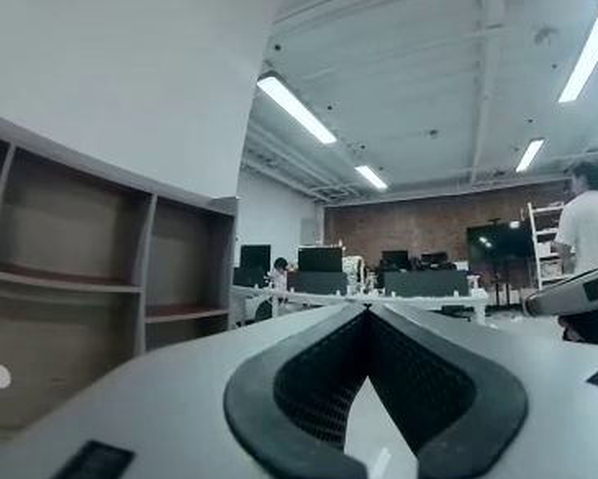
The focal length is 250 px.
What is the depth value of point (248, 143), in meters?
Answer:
It's roughly 3.874 m from the lens.
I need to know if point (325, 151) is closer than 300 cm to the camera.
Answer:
No.
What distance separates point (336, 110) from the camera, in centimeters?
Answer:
Its depth is about 273.2 cm.
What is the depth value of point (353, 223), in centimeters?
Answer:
539.5 cm or so.
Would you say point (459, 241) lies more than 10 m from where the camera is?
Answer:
No.
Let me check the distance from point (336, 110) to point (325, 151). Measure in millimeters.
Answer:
My estimate is 1180 mm.
